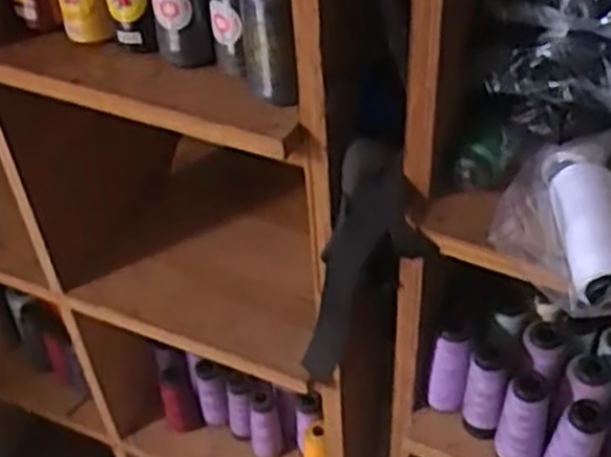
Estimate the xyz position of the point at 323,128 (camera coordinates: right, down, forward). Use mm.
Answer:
(15, -82, 666)

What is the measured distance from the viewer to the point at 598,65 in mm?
552

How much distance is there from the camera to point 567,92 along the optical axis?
578 millimetres

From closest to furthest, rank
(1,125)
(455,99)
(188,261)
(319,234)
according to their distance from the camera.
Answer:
(455,99), (319,234), (1,125), (188,261)

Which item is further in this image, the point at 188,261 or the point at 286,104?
the point at 188,261

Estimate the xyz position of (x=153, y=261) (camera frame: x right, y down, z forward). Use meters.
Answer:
(-0.183, 0.040, 1.016)

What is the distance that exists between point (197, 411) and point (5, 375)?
12.18 inches

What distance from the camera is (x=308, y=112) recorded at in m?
0.658

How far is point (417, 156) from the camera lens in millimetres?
629

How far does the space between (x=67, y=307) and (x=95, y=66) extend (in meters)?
0.350

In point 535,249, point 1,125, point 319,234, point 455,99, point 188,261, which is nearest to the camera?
point 535,249

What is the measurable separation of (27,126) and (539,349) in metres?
0.557

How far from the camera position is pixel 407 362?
79.2cm

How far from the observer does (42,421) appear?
1275 millimetres

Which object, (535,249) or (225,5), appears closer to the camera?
(535,249)

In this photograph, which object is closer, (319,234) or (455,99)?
(455,99)

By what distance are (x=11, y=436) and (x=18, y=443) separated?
0.016 m

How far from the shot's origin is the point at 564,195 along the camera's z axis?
1.933ft

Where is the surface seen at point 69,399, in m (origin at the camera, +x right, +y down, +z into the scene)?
(-0.340, 0.249, 1.233)

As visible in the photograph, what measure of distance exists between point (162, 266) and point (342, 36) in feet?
1.603

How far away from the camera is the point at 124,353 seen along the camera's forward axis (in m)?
1.133

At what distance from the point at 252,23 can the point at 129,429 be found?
0.743m

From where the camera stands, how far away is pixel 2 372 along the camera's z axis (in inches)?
50.10
